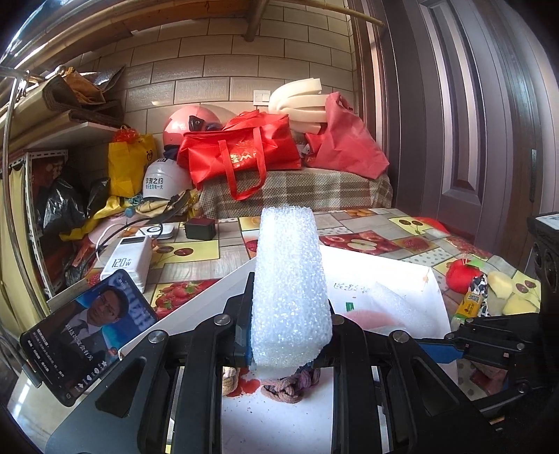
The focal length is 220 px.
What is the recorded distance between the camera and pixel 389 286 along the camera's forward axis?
0.28m

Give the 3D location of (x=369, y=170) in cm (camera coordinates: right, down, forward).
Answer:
(33.6, -21.0, 70.9)

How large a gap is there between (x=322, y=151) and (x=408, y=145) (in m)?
0.39

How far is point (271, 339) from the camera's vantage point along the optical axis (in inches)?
2.40

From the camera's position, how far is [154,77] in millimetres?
741

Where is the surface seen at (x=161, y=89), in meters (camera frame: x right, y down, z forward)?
(-0.559, -0.680, 0.776)

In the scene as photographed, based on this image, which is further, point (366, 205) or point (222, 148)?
point (366, 205)

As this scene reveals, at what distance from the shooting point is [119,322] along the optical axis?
0.16m

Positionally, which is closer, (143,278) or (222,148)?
(143,278)

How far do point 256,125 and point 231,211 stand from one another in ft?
1.00

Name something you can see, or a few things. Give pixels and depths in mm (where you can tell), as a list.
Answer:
- phone (87, 328)
- white tray (384, 276): 287 mm
- white power bank (129, 258): 277 mm
- white foam block (290, 262)

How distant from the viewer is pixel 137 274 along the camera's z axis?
25.1cm

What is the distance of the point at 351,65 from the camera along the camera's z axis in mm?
931

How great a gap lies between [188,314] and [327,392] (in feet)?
0.49

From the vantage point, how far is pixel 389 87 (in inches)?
27.76

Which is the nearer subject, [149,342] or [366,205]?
[149,342]

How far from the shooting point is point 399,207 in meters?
0.82

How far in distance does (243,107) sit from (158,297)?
3.082 ft
